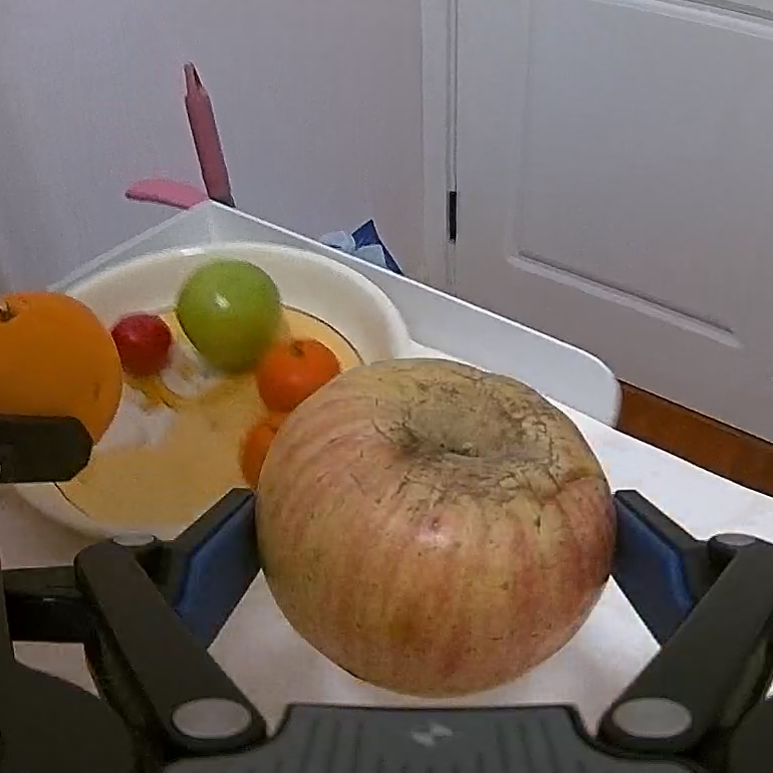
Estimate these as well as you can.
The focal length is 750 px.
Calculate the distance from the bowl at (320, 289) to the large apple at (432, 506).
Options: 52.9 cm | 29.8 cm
29.8 cm
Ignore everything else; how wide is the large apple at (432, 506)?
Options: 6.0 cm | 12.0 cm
6.0 cm
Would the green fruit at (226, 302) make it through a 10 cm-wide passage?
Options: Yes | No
Yes
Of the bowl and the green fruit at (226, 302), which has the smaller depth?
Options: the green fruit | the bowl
the green fruit
